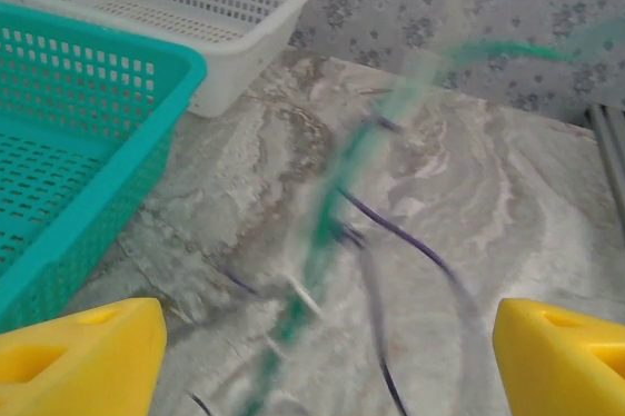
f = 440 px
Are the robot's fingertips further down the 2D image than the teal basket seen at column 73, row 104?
Yes.
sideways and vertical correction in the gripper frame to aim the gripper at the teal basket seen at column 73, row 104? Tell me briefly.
Shift 0.220m to the left and 0.046m down.
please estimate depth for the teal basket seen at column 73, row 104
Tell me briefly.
That's 0.375m.
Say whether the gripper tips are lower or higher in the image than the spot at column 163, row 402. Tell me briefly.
In the image, the gripper tips appear higher than the spot at column 163, row 402.
